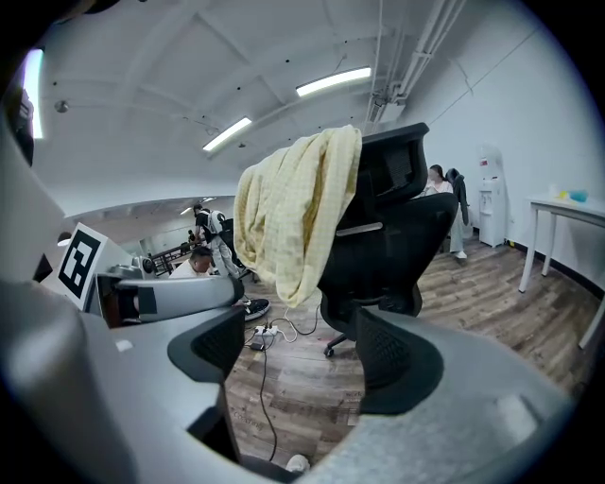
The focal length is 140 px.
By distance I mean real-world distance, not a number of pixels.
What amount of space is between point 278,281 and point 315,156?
0.428 feet

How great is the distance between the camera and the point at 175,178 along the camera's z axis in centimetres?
266.7

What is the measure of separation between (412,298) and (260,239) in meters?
0.657

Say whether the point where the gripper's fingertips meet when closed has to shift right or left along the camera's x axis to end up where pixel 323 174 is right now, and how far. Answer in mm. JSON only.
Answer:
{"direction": "right", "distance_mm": 31}

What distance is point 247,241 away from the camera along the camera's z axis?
170 millimetres

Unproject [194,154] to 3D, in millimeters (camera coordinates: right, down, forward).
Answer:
(-2987, -2368, 3129)

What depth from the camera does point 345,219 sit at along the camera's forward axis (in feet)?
0.794

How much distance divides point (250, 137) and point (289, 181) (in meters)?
4.581

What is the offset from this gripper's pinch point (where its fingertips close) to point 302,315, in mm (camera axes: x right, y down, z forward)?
(36, 689, 1162)

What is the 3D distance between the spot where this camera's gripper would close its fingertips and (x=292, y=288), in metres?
0.021

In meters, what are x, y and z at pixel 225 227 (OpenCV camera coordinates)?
(-1.177, -0.171, 2.097)

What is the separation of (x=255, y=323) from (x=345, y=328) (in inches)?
40.95

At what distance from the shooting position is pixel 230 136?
10.156 feet

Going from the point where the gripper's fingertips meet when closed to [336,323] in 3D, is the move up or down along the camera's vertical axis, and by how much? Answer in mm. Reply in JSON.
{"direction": "down", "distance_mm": 363}

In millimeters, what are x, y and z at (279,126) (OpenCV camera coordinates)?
(-569, -3102, 3322)

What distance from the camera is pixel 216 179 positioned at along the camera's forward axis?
3929 mm

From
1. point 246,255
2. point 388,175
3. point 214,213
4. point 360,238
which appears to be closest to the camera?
point 246,255

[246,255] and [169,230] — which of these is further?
[169,230]

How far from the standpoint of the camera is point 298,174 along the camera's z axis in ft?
0.441

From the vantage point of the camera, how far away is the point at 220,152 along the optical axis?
142.29 inches

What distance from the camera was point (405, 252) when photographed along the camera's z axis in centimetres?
34.2

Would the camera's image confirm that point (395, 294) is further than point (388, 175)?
Yes

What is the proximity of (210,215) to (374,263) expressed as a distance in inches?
102.66

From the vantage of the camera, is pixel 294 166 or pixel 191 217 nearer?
pixel 294 166

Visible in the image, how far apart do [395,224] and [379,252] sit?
104 mm

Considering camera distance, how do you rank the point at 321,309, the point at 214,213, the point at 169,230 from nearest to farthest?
the point at 321,309
the point at 214,213
the point at 169,230

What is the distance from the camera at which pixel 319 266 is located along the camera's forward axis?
130mm
